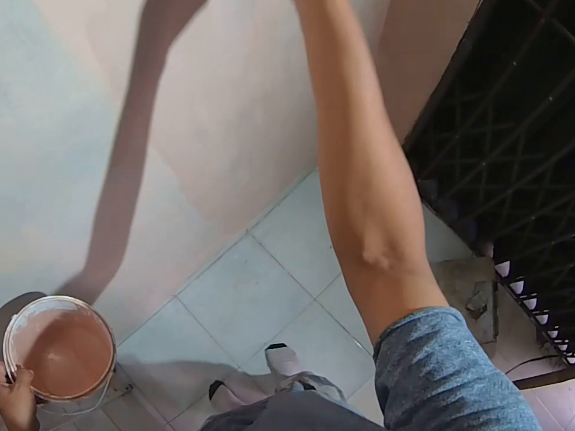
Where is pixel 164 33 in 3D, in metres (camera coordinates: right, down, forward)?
(-0.151, -0.232, 0.398)

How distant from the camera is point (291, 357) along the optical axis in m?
1.282

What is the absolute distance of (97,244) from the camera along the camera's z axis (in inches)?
24.72

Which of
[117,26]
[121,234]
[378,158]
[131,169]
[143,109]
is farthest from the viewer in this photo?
[121,234]

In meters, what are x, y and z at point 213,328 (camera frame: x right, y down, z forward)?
(-0.274, 0.443, 1.335)

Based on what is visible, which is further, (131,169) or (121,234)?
(121,234)

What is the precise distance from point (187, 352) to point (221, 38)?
3.864ft

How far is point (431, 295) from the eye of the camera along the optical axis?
26.9 centimetres

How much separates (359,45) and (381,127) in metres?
0.072

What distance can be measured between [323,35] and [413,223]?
0.179m

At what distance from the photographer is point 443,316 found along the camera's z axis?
9.66 inches

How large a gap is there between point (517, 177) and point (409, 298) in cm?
94.7

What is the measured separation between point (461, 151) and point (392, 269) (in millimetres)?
985

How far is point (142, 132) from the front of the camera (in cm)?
51.2

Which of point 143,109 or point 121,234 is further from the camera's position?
point 121,234

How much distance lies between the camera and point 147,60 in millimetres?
411

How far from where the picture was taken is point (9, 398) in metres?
0.342

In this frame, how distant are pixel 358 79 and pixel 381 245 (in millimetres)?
144

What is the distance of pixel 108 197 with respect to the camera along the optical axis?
21.94 inches

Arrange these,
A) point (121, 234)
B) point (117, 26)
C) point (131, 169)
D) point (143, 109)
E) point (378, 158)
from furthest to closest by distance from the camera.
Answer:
point (121, 234)
point (131, 169)
point (143, 109)
point (117, 26)
point (378, 158)

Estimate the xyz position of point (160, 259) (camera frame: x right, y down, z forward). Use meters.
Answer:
(-0.343, 0.124, 0.936)

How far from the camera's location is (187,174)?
2.364ft
